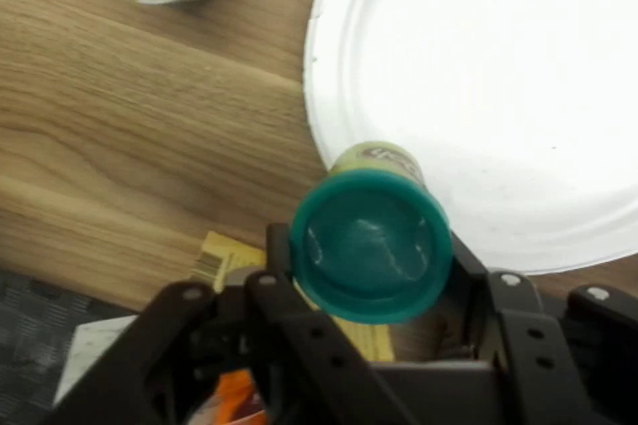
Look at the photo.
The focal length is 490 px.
Which direction, right or left, would you tug the white plate near (x=500, y=55) to get it nearer the middle of the image?
[A] left
[B] right
A
If the white plate near (x=500, y=55) were pushed to the right in the image, would it end up nearer the photo's centre?
[A] no
[B] yes
A
